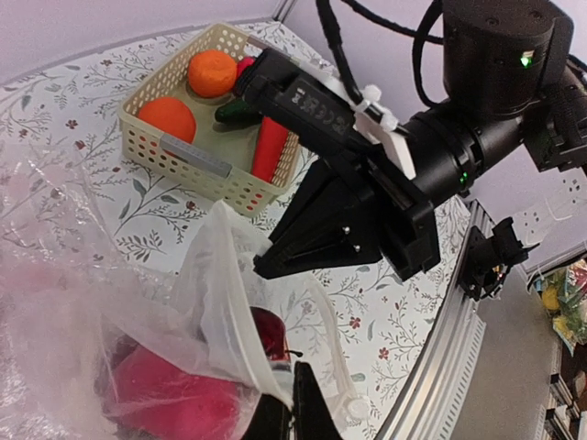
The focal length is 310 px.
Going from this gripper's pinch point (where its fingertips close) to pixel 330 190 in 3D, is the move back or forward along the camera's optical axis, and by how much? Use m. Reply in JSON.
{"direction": "forward", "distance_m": 0.077}

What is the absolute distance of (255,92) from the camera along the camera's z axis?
11.6 cm

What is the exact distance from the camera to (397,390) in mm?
364

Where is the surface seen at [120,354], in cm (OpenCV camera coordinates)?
(-16.2, 13.2, 24.8)

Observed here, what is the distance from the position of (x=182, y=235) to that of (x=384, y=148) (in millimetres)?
259

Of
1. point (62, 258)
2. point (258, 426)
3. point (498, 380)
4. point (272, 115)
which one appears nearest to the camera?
point (258, 426)

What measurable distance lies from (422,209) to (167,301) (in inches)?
10.53

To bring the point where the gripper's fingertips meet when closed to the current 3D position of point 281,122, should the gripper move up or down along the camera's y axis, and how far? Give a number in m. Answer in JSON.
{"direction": "up", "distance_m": 0.090}

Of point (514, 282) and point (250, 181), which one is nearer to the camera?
point (250, 181)

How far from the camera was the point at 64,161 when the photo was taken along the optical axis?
30.9cm

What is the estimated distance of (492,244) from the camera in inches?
21.08

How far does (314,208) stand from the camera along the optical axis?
6.90 inches

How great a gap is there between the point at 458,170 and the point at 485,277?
0.534 meters

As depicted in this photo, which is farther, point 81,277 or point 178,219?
point 178,219

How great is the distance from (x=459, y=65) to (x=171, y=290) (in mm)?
310

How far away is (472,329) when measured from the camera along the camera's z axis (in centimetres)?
48.8

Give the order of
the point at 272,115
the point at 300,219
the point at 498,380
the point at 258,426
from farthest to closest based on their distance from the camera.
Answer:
the point at 498,380 → the point at 300,219 → the point at 272,115 → the point at 258,426

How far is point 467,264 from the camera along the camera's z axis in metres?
0.552

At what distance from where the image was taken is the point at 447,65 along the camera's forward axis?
0.459ft

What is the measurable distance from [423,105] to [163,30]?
0.609 metres

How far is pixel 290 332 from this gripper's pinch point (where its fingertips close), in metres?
0.263

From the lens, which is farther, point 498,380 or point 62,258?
point 498,380

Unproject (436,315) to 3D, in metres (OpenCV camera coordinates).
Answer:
(0.242, 0.166, 0.464)

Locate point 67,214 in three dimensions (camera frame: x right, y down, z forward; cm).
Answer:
(-24.6, -0.1, 28.5)

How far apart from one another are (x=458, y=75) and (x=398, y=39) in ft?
2.068

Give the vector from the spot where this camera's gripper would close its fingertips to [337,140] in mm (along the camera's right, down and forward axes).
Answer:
(20, -85, 40)

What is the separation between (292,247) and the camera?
184mm
